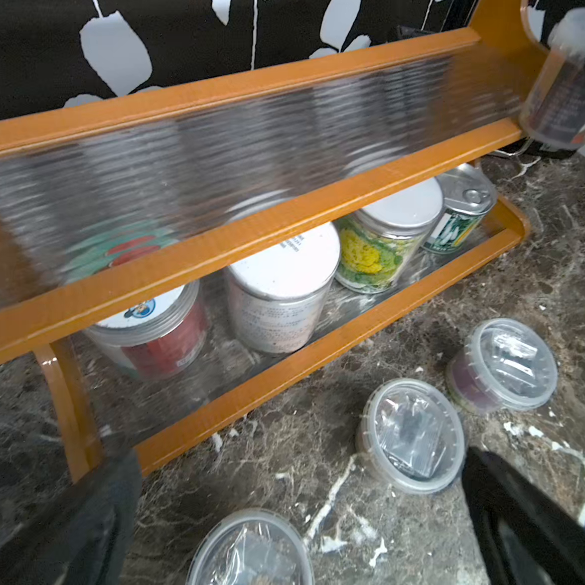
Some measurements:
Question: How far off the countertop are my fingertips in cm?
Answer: around 19.5 cm

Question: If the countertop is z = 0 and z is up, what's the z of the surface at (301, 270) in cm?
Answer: around 11.5 cm

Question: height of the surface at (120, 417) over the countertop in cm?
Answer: around 0.0 cm

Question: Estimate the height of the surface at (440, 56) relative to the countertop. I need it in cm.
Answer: around 15.5 cm

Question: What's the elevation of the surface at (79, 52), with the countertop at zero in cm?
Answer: around 7.3 cm

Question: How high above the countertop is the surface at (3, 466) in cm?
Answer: around 0.0 cm

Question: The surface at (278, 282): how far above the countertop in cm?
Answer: around 11.5 cm

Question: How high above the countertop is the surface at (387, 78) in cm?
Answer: around 15.3 cm

